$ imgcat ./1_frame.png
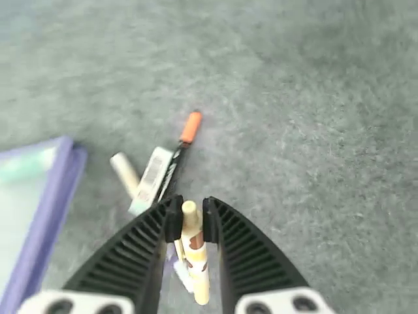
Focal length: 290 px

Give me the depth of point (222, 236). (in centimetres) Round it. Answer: 11 centimeters
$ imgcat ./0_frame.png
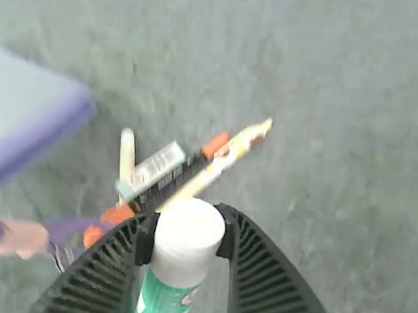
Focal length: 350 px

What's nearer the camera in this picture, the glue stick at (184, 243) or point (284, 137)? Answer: the glue stick at (184, 243)
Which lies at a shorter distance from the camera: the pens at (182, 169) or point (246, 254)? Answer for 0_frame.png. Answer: point (246, 254)
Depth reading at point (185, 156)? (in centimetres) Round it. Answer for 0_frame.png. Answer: 30 centimeters
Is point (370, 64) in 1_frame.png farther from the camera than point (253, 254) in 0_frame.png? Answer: yes
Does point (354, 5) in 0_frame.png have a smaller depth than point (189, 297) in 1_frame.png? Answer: no
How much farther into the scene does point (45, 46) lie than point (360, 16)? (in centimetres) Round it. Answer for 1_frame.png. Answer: 4 centimeters
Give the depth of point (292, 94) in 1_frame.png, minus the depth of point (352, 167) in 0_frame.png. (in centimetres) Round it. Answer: -5 centimeters
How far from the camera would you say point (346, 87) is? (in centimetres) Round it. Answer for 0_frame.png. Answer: 32 centimeters
